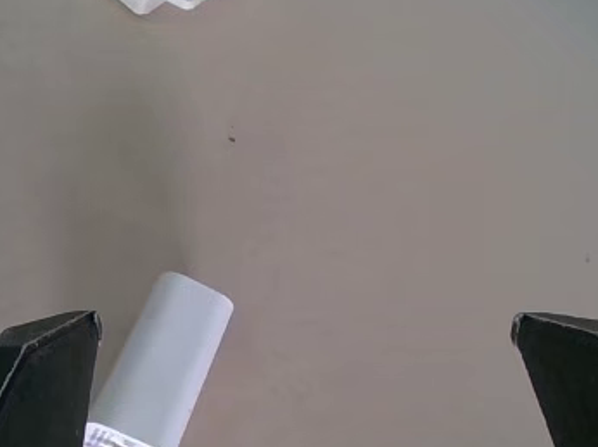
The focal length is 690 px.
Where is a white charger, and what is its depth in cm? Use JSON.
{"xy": [142, 409], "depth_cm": 17.6}
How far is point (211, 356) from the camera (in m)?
0.200
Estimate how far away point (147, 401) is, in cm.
17.8
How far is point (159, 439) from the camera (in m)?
0.177
